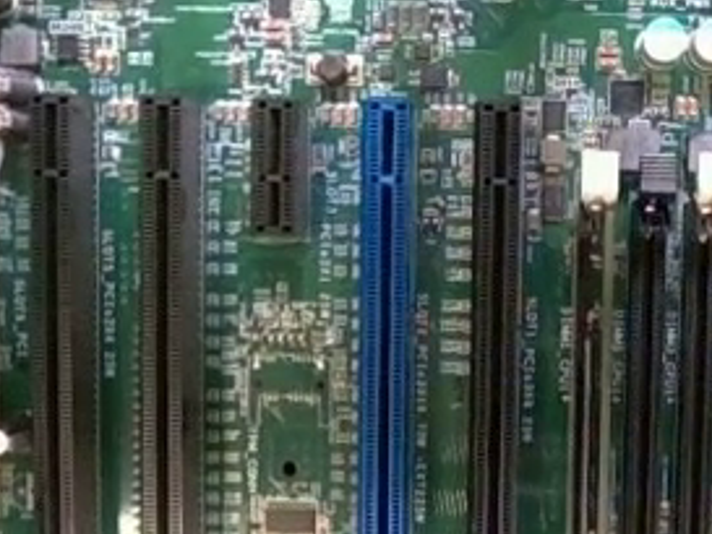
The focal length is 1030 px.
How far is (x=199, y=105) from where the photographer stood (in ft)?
0.67

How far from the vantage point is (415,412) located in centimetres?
19.6

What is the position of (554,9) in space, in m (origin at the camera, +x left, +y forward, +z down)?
(-0.037, 0.194, -0.048)

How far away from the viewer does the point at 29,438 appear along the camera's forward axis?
201 mm

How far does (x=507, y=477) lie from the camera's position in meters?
0.19

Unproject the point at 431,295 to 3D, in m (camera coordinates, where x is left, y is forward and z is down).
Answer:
(-0.015, 0.196, 0.006)

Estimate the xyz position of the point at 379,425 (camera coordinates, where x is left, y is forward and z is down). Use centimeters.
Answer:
(-0.5, 19.2, 3.0)

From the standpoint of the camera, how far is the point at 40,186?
0.20m

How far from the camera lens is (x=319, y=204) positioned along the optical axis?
20.0 cm

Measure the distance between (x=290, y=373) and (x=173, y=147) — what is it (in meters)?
0.05

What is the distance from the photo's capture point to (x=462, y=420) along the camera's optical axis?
0.20 m

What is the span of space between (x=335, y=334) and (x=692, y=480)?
0.07 metres

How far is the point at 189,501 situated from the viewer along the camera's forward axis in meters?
0.20

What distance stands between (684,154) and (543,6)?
0.04 m

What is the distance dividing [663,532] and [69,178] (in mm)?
128

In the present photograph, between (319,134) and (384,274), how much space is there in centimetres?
3.0

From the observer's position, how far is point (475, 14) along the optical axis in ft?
0.64

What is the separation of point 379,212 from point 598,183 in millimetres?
41
